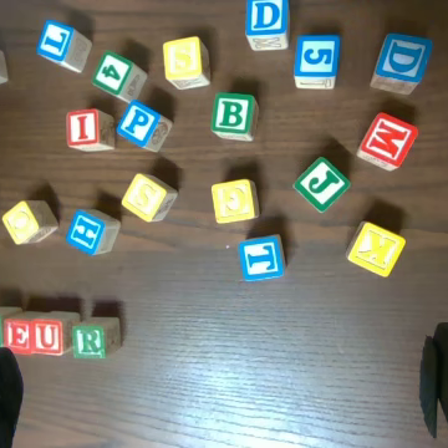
Input: To slide the block near (x=377, y=244) horizontally in the image until it touches the yellow-faced cube near (x=235, y=204), which way does the block near (x=377, y=244) move, left or right?
Output: left
Input: If the image were flipped so that left becomes right, which side of the block near (x=377, y=244) would the wooden cube near (x=31, y=222) be on, left or right?
Output: right
Input: Does hugging the left side of the frame give more or less clearance from the wooden cube near (x=31, y=222) than hugging the right side?
Output: less
